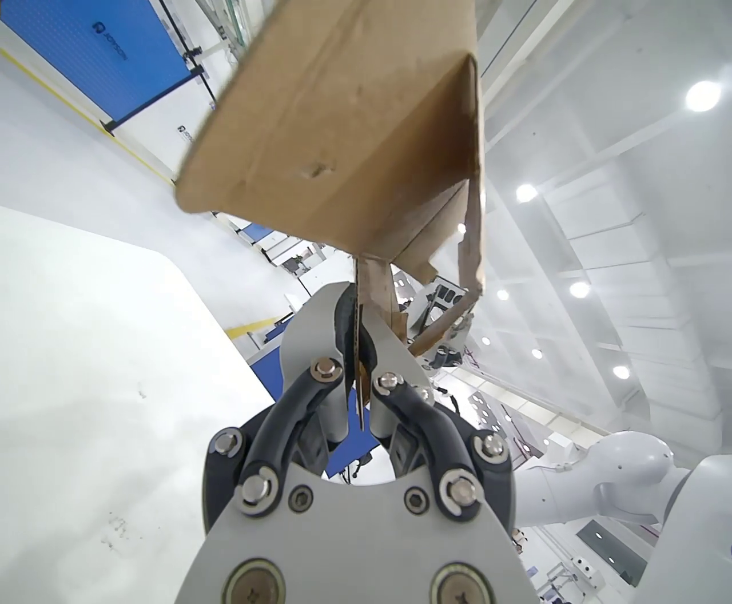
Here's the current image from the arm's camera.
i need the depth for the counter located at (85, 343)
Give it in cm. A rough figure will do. From the lens, the counter located at (85, 343) is about 25 centimetres away.
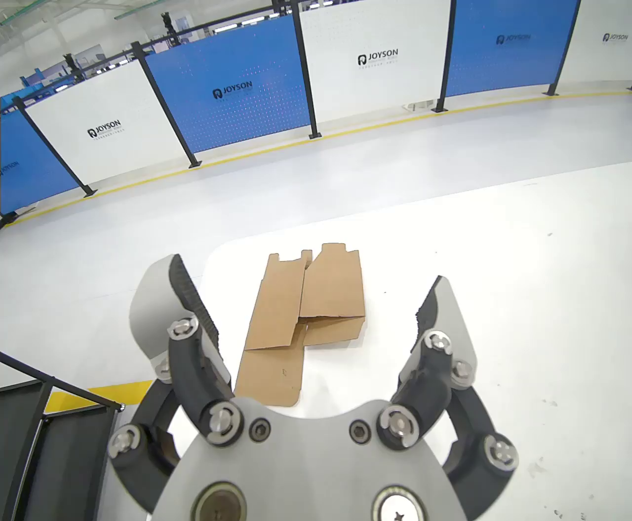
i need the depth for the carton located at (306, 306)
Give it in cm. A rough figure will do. From the lens, the carton located at (306, 306) is about 30 centimetres away.
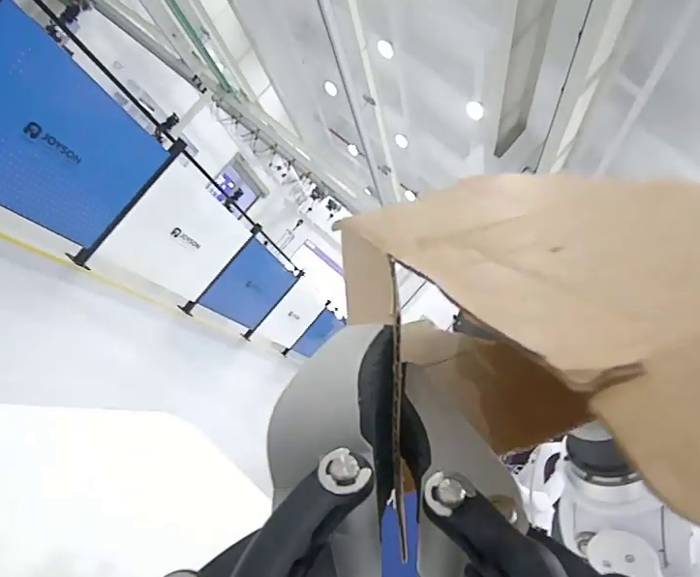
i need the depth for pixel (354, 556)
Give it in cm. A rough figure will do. From the lens, pixel (354, 556) is about 8 centimetres away.
